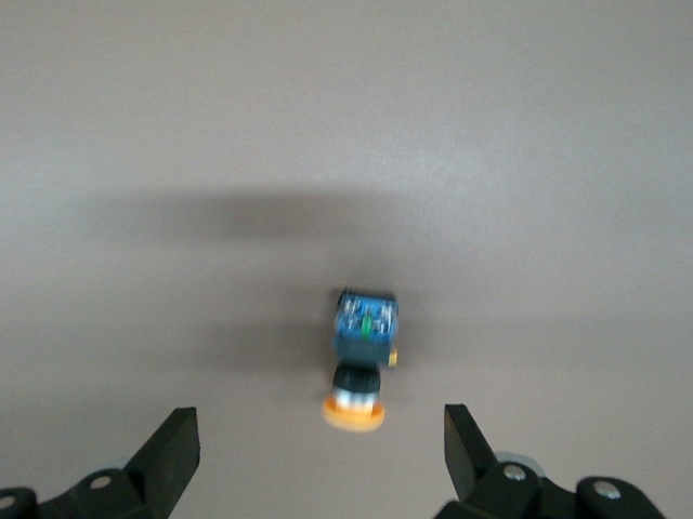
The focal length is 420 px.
1. What's the distance to pixel (425, 235) from the camera position, in centimetres? Number only.
25.7
2. Where along the depth axis is pixel (41, 418), counting from the camera, in centimetres? Number only.
27.7
3. How long would a straight line from pixel (131, 27) to pixel (99, 290) be, in centimetres? Number only.
15.9
